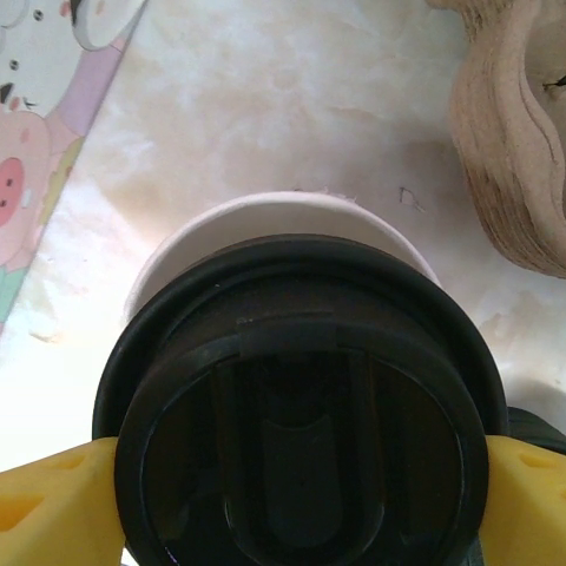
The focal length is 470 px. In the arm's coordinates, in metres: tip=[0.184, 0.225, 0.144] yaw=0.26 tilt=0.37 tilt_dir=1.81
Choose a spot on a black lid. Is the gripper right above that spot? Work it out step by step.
Black lid: pixel (311, 412)
Going straight down, the gripper lands at: (302, 463)
Gap right in the image ≈ 0.002 m
Gap up in the image ≈ 0.015 m
Image right, in the arm's axes = (cos(yaw), sin(yaw)) = (cos(0.26), sin(0.26)) = (0.966, 0.257)
Image up, in the arm's axes = (-sin(yaw), cos(yaw)) = (-0.257, 0.966)
Move = gap right · image right + gap up · image up = 0.002 · (0.966, 0.257) + 0.015 · (-0.257, 0.966) = (-0.002, 0.015) m
Goal = tip + move = (0.184, 0.225) + (-0.002, 0.015) = (0.182, 0.240) m
Length of the move = √((-0.002)² + 0.015²) = 0.015 m
Lined up (within 0.02 m)? 0.015 < 0.02, so yes
